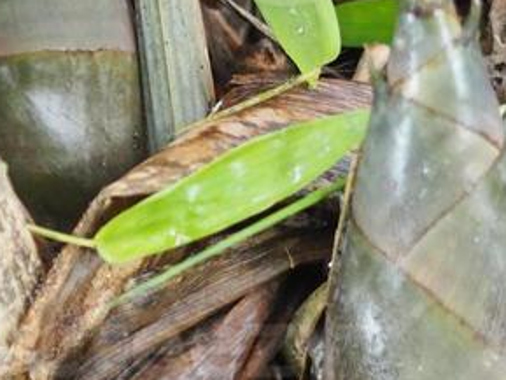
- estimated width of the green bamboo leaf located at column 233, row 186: 2.3 cm
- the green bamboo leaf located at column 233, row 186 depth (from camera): 84.0 cm
